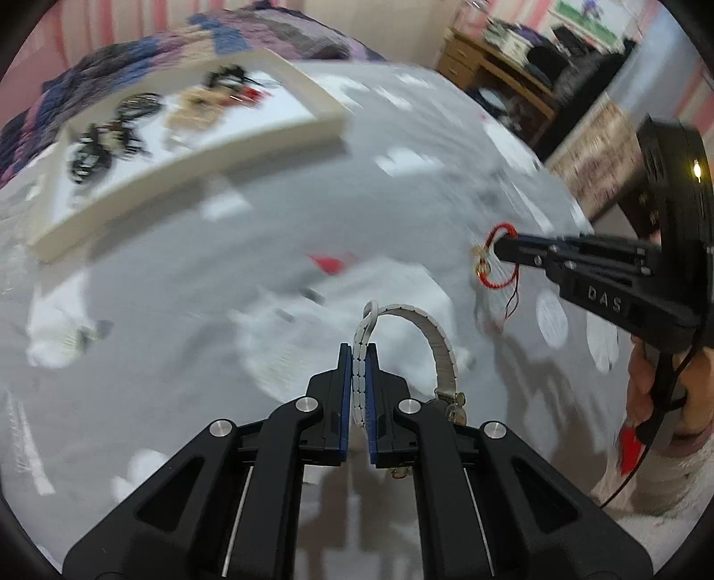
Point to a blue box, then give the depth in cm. can't see any blue box
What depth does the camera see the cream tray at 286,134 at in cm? ~21.4 centimetres
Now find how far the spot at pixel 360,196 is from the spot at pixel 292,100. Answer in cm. ~18.0 centimetres
